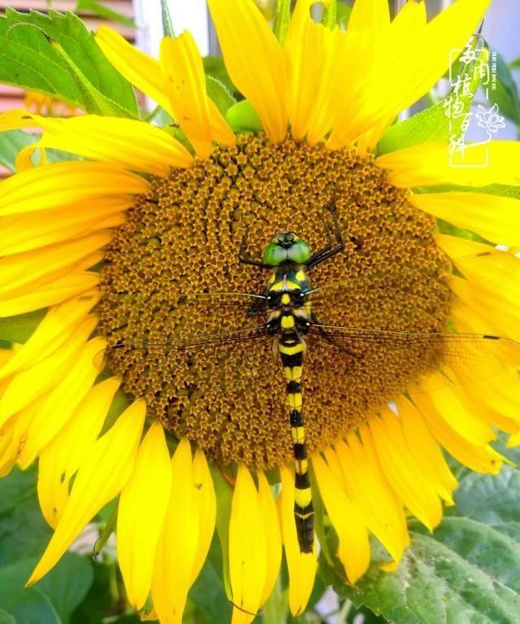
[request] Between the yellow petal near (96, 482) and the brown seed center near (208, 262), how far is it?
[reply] about 5.6 cm
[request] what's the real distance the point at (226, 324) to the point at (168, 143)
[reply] about 4.5 cm
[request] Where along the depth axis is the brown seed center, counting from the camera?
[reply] about 22.1 cm
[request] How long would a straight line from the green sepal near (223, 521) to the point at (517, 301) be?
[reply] about 8.8 cm
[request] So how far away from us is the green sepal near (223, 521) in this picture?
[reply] about 23.9 cm
